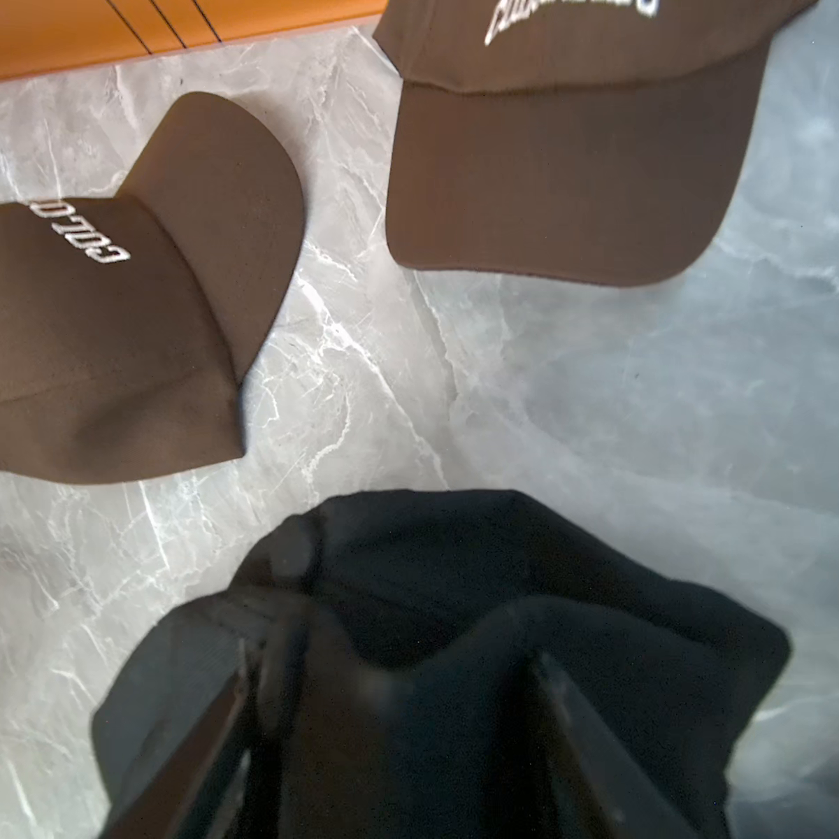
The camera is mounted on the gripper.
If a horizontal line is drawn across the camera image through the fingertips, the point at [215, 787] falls below it.
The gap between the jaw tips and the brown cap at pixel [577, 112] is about 0.201 m.
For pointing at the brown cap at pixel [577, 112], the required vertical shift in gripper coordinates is up.
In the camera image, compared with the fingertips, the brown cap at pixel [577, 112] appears higher.
